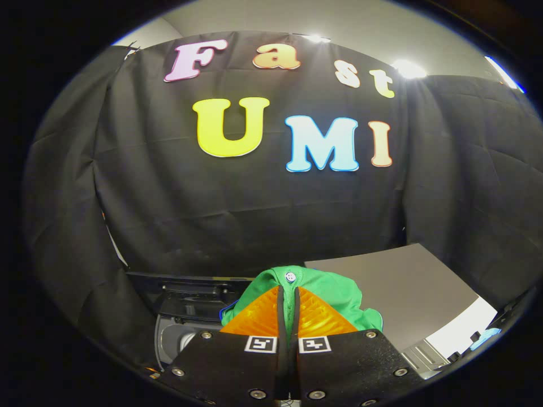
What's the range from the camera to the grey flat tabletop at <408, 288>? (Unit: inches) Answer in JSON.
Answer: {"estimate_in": 10.9}
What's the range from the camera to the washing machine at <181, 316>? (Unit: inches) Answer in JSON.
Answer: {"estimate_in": 15.2}
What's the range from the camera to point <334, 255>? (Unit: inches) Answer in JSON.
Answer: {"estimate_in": 39.8}
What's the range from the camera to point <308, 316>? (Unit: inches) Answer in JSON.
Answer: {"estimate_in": 3.5}
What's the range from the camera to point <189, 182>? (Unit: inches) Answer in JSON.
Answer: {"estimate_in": 29.2}
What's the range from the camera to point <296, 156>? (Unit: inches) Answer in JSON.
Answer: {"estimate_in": 33.0}
